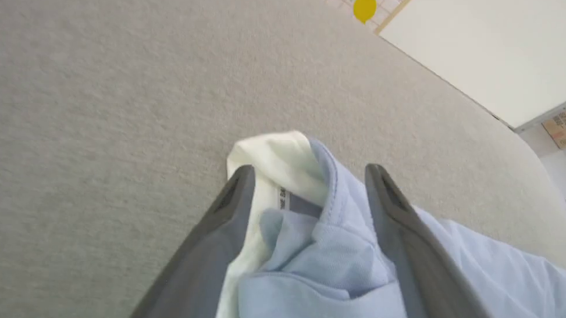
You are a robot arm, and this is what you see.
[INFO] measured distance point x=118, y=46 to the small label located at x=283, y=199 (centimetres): 14.6
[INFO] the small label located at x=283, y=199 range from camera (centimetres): 19.1
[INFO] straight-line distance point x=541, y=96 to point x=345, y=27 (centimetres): 154.6
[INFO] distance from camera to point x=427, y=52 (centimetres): 117.1
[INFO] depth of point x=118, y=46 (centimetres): 18.7
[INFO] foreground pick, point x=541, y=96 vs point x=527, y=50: point x=527, y=50
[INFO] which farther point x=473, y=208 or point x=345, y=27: point x=345, y=27
